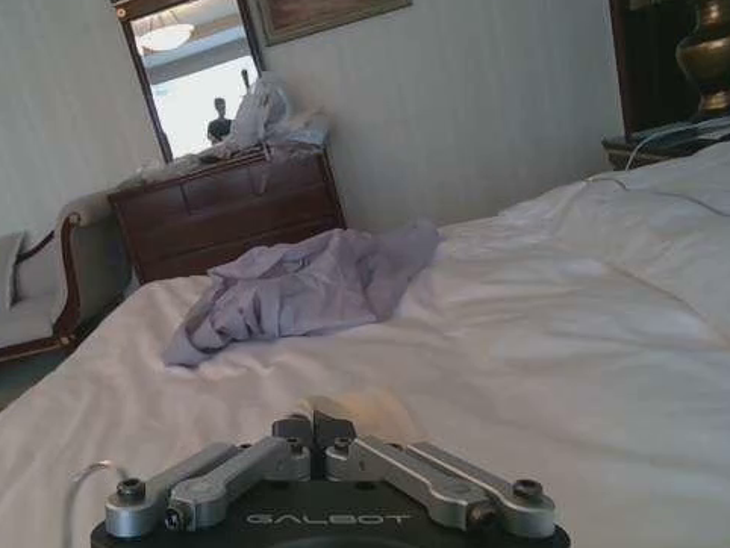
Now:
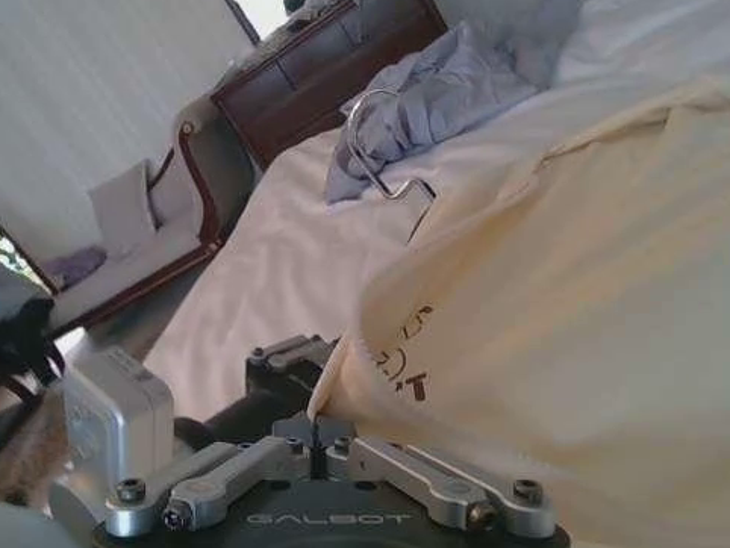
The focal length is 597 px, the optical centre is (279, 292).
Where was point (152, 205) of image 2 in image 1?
[16, 277]
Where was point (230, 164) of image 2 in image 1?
[109, 263]
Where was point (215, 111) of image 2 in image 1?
[109, 210]
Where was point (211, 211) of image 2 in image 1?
[74, 305]
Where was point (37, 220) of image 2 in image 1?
out of view
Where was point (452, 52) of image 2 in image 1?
[319, 253]
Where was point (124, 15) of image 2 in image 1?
[48, 93]
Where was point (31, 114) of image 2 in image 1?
out of view
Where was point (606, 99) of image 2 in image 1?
[425, 355]
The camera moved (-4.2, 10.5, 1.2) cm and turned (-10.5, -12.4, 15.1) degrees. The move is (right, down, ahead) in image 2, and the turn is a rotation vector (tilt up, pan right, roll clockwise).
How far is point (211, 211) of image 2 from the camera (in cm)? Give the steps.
In image 1: (74, 305)
Lens distortion: small
Corrected for the turn = (74, 305) rotated by (10.5, 12.4, -15.1) degrees = (204, 232)
Shift in y = 232 − 211 = 21 px
Pixels from centre = 232 − 292 = -60 px
Depth = (focal length × move down − pixels from centre × move ahead) / shift = (597 × 10.5 − (-60) × 1.2) / 21 = (6268.5 − (-72)) / 21 = 6340.5 / 21 = 301.9 cm
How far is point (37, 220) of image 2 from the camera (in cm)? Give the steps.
In image 1: out of view, so can't triangulate
Depth ≈ 404.8 cm
